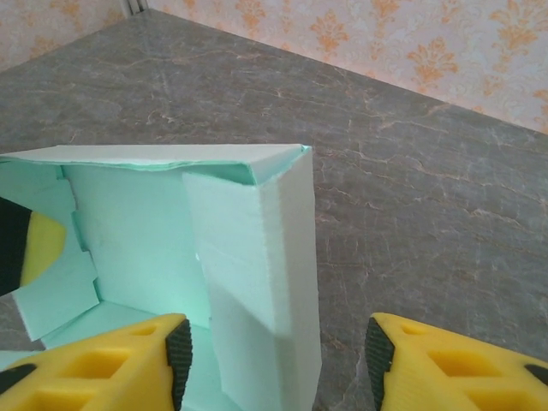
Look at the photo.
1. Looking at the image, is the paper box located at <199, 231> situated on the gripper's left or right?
Left.
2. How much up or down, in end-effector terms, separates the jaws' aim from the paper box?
0.016 metres up.
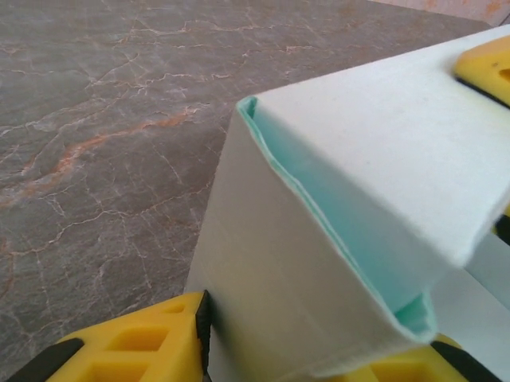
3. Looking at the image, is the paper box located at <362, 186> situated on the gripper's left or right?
Right.
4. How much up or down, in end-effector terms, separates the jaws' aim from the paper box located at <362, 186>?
0.053 metres up.
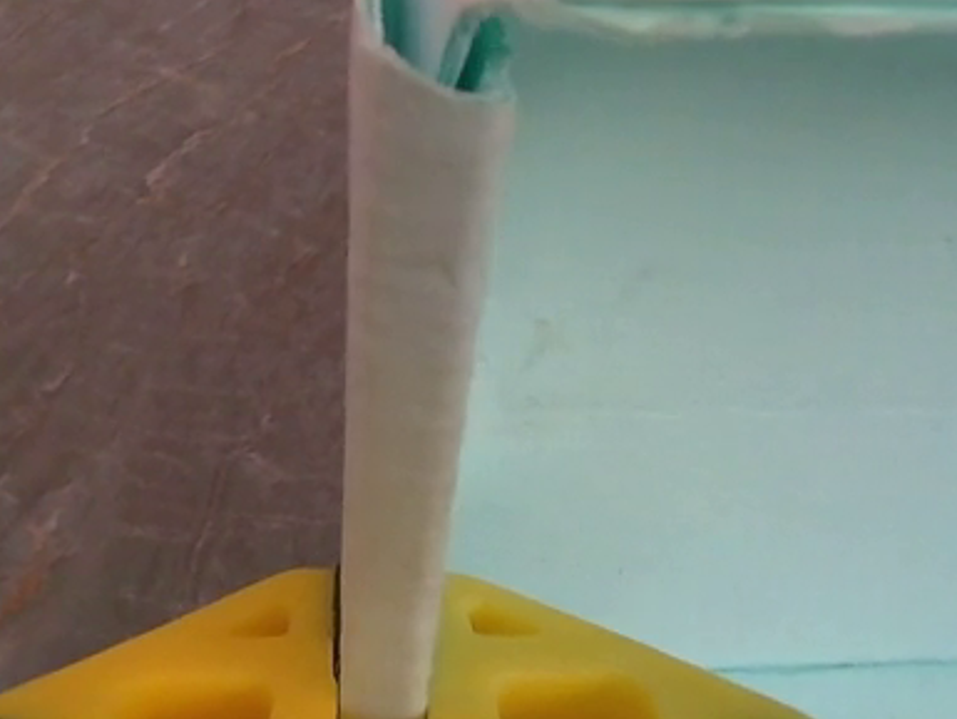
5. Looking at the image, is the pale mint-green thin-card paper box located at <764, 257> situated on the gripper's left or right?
Right.
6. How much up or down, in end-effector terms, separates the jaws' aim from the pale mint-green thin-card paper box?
0.019 metres up.
